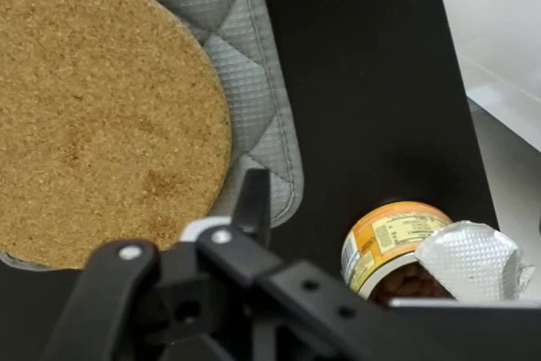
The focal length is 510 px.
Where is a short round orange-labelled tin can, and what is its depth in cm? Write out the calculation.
Location: (394, 233)
Edges: (343, 273), (433, 207)
Size in pixels = √((433 - 343)² + (273 - 207)²) = 112 px
True size ≈ 7.3 cm
Distance from the camera = focal length × true size / size in pixels = 510 × 7.3 / 112 = 33.2 cm
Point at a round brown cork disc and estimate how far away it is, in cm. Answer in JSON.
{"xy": [67, 116], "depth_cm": 28.2}
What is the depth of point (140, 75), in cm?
27.6
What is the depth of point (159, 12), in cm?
26.6
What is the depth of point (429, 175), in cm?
33.3
